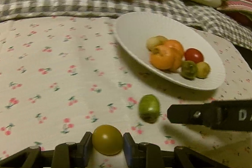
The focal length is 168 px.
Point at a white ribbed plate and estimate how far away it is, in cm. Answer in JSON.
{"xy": [132, 27], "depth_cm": 28.2}
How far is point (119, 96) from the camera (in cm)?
21.3
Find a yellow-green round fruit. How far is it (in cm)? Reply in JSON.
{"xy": [107, 139], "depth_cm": 14.9}
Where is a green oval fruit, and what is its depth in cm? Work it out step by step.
Position in the image: (148, 108)
Edge pixels: (149, 94), (149, 123)
Apparent span = 123 − 94 = 29 px
Actual span ≈ 3.5 cm
Depth = focal length × actual span ÷ apparent span = 168 × 3.5 ÷ 29 = 20.3 cm
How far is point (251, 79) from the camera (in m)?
0.31
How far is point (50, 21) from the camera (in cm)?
29.5
